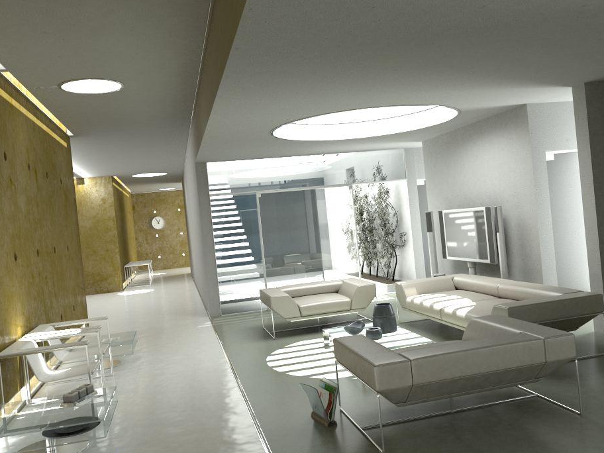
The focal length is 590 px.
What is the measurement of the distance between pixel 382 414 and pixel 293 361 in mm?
2077

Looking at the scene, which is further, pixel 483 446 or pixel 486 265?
pixel 486 265

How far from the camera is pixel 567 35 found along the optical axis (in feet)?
14.0

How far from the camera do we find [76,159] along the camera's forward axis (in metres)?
12.7

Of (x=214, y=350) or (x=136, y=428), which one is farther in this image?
(x=214, y=350)

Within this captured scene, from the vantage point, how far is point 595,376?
4852 millimetres

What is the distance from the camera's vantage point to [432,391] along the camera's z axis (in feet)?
12.8

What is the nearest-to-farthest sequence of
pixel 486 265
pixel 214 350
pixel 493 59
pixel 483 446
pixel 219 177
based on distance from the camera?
pixel 483 446 < pixel 493 59 < pixel 214 350 < pixel 486 265 < pixel 219 177

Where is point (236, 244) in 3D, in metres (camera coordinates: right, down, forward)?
(-1.15, 0.32, 10.40)

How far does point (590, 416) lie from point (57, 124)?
809cm

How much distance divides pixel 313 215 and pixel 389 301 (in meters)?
2.05

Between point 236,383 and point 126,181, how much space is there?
1453cm

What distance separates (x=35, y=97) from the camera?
706cm

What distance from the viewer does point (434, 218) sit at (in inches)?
396

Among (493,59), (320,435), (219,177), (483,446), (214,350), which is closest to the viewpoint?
(483,446)

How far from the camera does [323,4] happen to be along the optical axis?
10.6 ft

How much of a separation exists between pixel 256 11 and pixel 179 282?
1536cm

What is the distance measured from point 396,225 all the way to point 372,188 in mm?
1480

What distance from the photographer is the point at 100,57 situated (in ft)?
18.9

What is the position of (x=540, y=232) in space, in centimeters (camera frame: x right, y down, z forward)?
(296, 7, 722)

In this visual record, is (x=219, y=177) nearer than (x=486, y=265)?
No

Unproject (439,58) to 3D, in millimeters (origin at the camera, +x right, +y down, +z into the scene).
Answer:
(1086, -1327, 4614)

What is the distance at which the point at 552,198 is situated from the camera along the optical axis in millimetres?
7458
